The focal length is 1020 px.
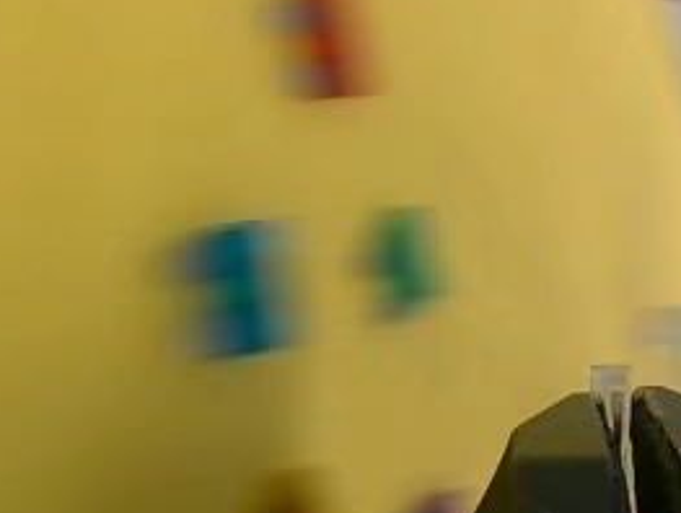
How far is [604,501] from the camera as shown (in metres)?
0.070

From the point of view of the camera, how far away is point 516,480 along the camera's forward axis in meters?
0.074

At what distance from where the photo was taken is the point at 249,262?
17.0cm

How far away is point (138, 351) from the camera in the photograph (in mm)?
146

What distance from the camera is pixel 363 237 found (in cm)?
20.7

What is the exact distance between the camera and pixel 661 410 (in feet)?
0.275

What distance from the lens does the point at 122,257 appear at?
5.75 inches

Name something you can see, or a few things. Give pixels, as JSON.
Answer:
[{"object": "tiny clear-grey fuse", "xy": [602, 384]}]

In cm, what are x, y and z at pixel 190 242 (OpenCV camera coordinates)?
(-2.2, -0.2, 15.8)

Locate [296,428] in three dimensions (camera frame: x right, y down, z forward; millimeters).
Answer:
(-8, 29, 175)

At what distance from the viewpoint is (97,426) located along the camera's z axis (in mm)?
137
